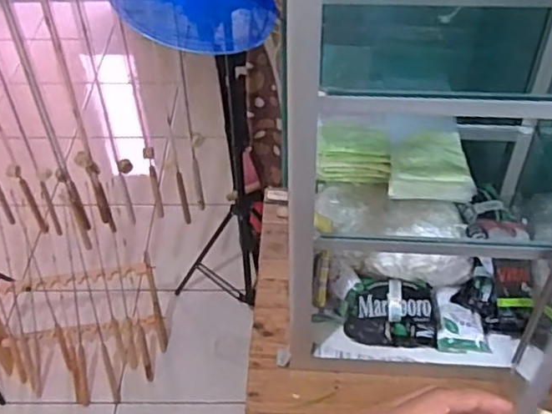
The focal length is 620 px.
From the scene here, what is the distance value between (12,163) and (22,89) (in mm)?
193

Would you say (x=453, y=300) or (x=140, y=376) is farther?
(x=140, y=376)

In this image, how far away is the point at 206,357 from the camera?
1.858 meters

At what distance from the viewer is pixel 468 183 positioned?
2.569ft

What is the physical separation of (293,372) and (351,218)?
0.793 ft

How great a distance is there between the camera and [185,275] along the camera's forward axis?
1954mm

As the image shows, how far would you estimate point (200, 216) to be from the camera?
2104 mm

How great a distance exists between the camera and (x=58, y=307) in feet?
5.584

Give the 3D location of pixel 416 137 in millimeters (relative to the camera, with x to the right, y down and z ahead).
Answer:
(194, -96, 857)

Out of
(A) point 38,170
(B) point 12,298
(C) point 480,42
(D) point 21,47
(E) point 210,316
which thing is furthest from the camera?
(E) point 210,316

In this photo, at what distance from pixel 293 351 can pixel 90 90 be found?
76.6 centimetres

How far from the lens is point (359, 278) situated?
0.881 meters

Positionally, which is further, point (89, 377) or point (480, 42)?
point (89, 377)

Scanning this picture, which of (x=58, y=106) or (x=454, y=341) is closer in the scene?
(x=454, y=341)

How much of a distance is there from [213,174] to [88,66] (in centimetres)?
78.8

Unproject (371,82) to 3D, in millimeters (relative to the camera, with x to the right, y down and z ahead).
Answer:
(144, -189, 936)

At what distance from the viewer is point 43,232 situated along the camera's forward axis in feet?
5.153

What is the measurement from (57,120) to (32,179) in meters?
0.172

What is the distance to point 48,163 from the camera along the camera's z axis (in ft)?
4.720

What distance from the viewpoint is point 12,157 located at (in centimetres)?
139.6

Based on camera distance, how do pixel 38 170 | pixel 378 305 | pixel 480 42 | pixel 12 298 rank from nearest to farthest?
pixel 378 305
pixel 480 42
pixel 38 170
pixel 12 298

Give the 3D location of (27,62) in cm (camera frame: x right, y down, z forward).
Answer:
(-50.0, -29.1, 124.6)

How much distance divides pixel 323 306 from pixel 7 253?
3.387 ft
